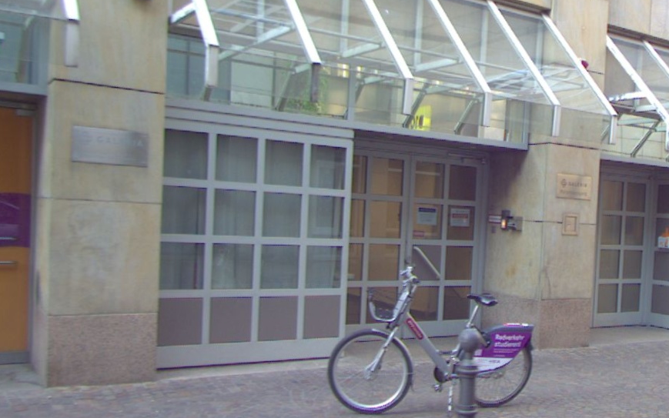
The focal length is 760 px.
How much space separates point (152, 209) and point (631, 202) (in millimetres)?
7486

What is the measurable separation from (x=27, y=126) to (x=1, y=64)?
75 centimetres

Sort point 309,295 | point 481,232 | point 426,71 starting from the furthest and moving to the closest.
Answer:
point 481,232 > point 426,71 > point 309,295

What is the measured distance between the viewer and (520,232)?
9.00 metres

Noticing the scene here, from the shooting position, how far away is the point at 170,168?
728 centimetres

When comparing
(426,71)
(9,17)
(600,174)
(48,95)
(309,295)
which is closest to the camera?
(9,17)

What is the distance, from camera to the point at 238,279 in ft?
25.1

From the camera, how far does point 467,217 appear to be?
31.7 feet

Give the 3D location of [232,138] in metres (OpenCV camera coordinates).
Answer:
(-0.95, -0.64, 7.57)

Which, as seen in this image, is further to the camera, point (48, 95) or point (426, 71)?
point (426, 71)

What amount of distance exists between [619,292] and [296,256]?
241 inches

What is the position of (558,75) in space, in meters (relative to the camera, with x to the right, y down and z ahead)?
(2.61, -1.50, 8.60)

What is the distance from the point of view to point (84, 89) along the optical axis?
6.45 metres

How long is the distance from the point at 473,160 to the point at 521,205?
0.99 meters

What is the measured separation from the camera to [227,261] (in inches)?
299

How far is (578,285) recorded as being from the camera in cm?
908

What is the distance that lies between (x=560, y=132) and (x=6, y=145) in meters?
5.82

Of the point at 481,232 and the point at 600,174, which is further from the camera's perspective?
the point at 600,174

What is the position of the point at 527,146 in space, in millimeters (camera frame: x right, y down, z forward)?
(2340, -727, 8951)

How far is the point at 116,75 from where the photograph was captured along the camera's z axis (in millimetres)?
6583

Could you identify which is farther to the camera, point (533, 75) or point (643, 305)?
point (643, 305)

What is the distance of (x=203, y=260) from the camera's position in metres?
7.39

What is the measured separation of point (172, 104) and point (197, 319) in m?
1.91
